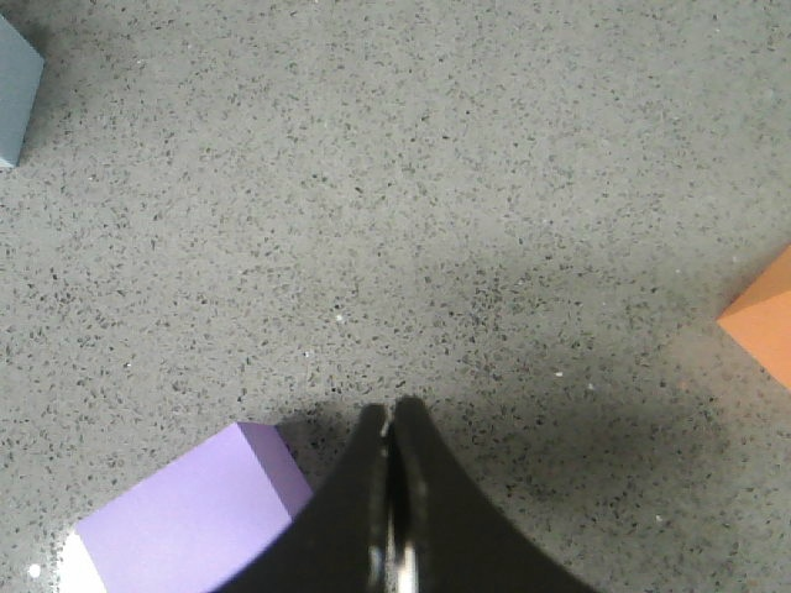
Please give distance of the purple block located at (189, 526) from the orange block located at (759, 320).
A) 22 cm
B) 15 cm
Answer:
A)
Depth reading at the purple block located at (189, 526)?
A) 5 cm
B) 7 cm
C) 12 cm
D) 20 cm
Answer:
D)
